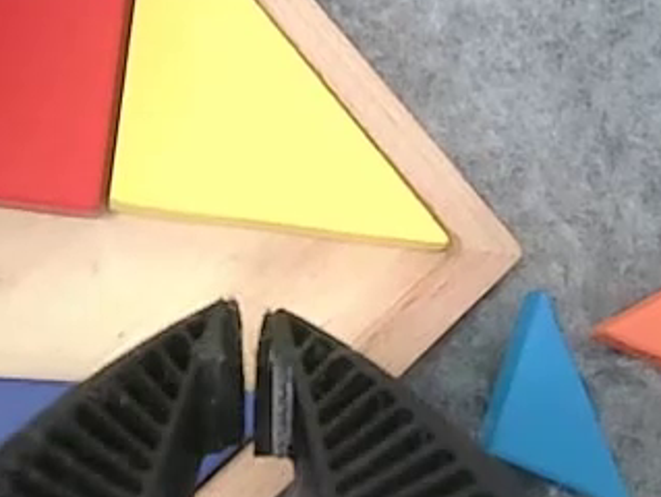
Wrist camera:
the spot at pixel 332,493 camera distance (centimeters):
10
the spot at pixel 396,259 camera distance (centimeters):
19
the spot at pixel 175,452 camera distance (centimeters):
11
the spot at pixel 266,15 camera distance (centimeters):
19
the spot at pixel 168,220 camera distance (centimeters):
18
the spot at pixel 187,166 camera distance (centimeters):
18
